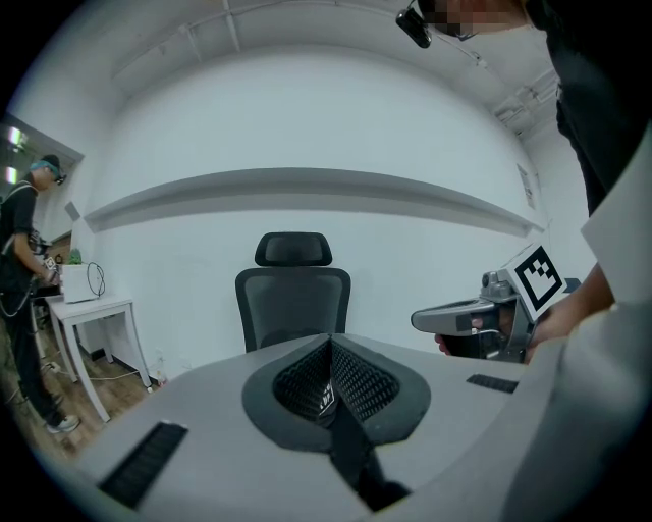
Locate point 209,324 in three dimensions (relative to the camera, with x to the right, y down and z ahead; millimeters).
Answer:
(-649, 354, 690)

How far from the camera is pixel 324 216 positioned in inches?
30.91

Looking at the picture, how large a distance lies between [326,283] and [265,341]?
373 millimetres

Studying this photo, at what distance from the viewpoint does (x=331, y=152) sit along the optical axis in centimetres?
63.2

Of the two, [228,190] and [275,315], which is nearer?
[275,315]

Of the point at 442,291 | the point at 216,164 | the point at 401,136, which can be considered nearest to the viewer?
the point at 216,164

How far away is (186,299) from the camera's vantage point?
67.9 cm

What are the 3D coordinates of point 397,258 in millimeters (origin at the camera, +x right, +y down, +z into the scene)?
(395, -12, 814)

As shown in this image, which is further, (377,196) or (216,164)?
(377,196)

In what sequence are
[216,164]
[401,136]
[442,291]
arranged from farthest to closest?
[442,291] > [401,136] > [216,164]

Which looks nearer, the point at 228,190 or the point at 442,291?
the point at 228,190

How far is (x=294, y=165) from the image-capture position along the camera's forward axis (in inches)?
24.32

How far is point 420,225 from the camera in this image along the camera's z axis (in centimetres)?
84.8

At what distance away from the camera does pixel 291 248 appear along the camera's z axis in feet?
2.332

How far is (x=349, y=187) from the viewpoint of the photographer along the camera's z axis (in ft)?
2.642

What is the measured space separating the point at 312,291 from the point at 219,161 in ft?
2.536

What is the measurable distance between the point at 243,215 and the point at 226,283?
370 millimetres

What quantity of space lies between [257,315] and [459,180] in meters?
1.351

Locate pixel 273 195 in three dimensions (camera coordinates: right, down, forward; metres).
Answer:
(-0.285, -0.348, 0.758)

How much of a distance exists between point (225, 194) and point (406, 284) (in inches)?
45.04

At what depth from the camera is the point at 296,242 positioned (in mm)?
720

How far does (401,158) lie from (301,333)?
991 millimetres

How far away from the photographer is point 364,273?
78.7 cm
